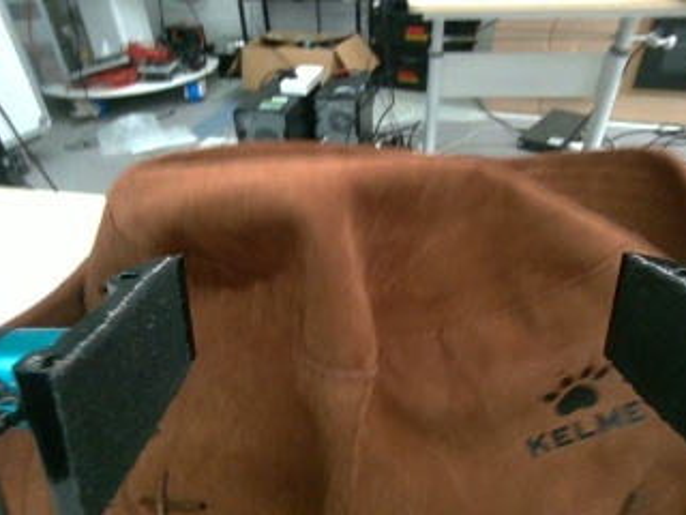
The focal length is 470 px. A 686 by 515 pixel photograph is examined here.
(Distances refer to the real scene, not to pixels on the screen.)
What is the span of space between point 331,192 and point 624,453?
115 mm

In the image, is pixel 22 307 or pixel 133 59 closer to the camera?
pixel 22 307

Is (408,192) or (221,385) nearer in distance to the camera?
(408,192)

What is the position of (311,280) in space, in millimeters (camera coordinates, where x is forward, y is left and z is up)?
(109, 7, -5)

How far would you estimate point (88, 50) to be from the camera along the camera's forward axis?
2.58m

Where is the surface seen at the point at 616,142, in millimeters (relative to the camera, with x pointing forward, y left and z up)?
(2064, -1230, 515)

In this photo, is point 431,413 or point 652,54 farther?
point 652,54

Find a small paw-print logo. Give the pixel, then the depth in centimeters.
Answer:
[577, 402], 13.3 centimeters

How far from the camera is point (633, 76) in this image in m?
2.15

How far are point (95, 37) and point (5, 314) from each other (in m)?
2.88

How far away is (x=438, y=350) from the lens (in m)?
0.14

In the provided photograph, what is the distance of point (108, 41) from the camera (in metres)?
2.57

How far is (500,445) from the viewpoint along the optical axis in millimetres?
135

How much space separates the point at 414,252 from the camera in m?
0.13

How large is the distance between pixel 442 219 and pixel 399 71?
2.66 m

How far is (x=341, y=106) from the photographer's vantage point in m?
1.53

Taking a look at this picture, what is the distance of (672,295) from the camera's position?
0.08 metres

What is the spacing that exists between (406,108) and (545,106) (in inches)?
27.02
